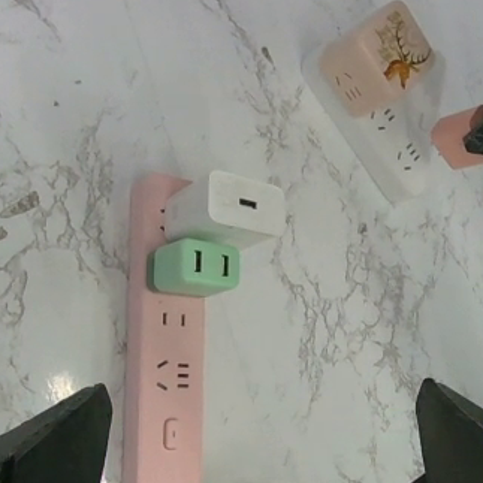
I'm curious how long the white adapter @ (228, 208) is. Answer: Estimated 7.2 centimeters.
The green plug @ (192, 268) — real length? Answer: Around 5.1 centimeters, longest side.
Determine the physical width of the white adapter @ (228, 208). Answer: Close to 3.9 centimeters.
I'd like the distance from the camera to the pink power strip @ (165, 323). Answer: About 36.5 centimeters from the camera.
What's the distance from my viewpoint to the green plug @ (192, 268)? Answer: About 32.9 centimeters.
